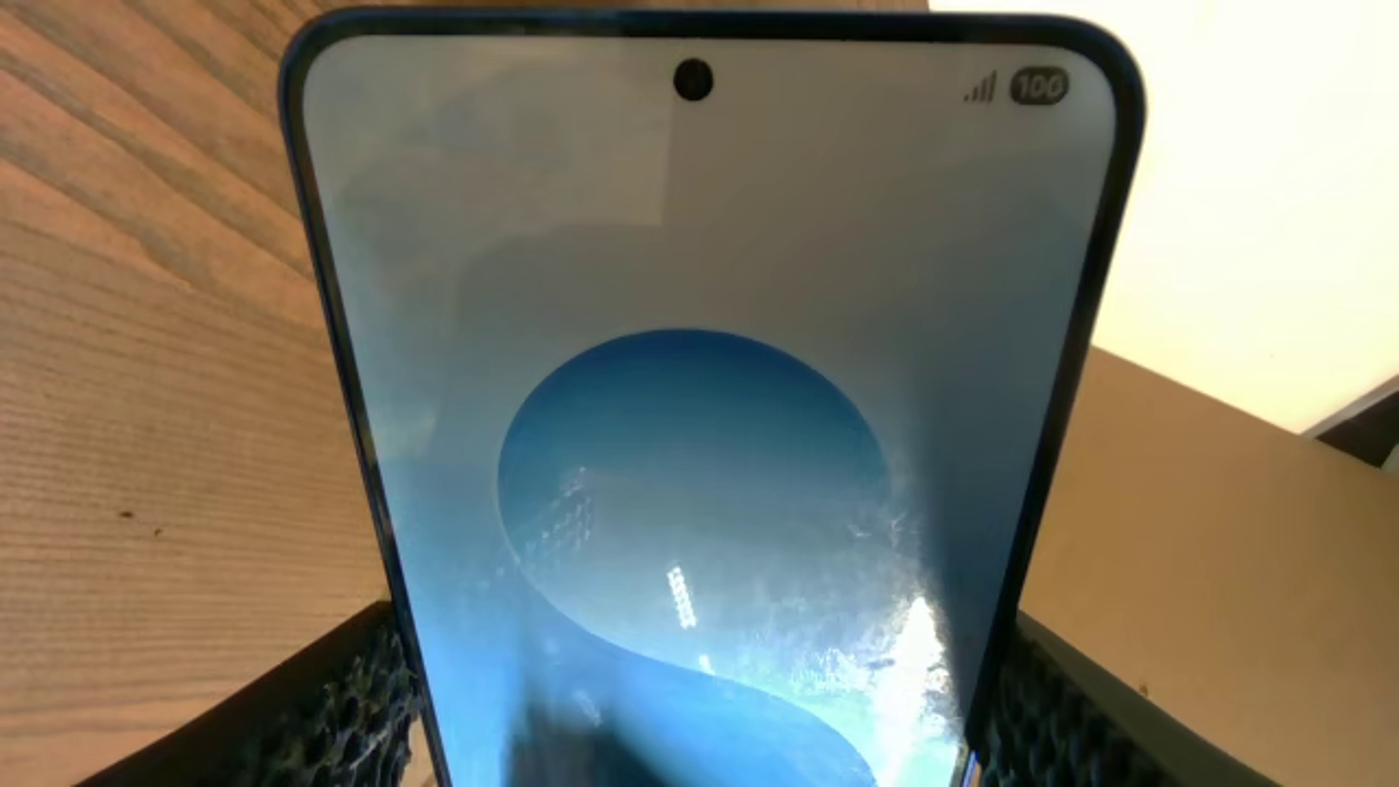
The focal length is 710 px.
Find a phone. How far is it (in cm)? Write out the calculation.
Pixel: (711, 239)
Opposite edges: (345, 396), (1069, 402)
Apparent size = √((1069 − 345)² + (402 − 396)²) = 724 px
Real size ≈ 7.3 cm
Depth = focal length × real size ÷ apparent size = 710 × 7.3 ÷ 724 = 7.2 cm
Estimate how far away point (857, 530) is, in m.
0.077
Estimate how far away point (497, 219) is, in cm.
6.6
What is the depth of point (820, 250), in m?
0.065
